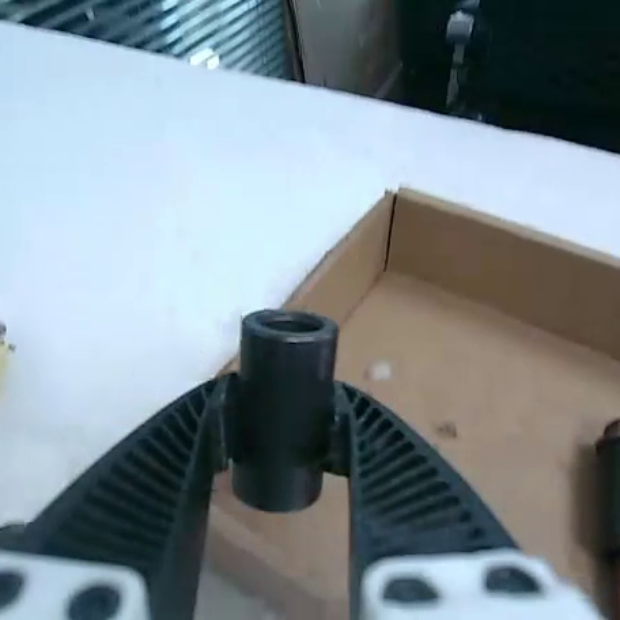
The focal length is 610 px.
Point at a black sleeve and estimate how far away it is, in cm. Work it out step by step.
Pixel: (286, 400)
Edges: (277, 512), (291, 311)
Size in pixels = sqrt((291 - 277)^2 + (512 - 311)^2) = 201 px
Real size: about 4.0 cm
Depth = focal length * real size / size in pixels = 610 * 4.0 / 201 = 12.1 cm
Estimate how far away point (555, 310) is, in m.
0.23
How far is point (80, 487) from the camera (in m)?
0.09
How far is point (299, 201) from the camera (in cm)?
33.4
